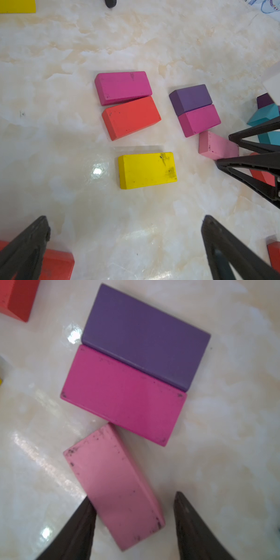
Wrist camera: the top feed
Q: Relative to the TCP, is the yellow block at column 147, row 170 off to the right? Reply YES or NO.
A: YES.
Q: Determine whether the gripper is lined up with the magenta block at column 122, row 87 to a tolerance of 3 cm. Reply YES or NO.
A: NO.
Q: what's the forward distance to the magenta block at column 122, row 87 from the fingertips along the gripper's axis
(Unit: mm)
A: 110 mm or so.
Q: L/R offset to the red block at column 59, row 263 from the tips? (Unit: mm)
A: 47 mm to the left to line up with the red block at column 59, row 263.
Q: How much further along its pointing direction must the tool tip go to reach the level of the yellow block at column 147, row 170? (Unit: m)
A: Roughly 0.062 m.
